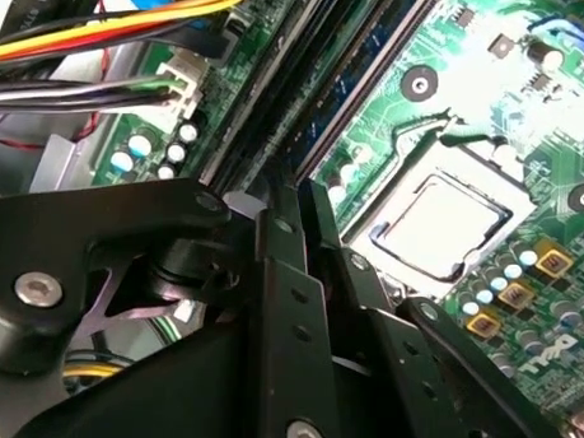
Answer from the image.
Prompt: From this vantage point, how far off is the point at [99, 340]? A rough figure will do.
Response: 24 centimetres.

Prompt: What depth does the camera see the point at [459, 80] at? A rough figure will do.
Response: 17 centimetres.

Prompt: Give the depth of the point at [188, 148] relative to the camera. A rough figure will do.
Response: 17 centimetres.

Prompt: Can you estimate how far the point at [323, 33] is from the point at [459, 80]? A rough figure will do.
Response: 5 centimetres.

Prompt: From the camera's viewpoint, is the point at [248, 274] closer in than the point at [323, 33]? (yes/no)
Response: Yes.

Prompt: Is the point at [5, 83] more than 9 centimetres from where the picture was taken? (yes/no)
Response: Yes.

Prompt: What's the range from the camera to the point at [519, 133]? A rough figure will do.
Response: 18 centimetres.

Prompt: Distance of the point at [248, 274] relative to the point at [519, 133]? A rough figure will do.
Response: 12 centimetres.

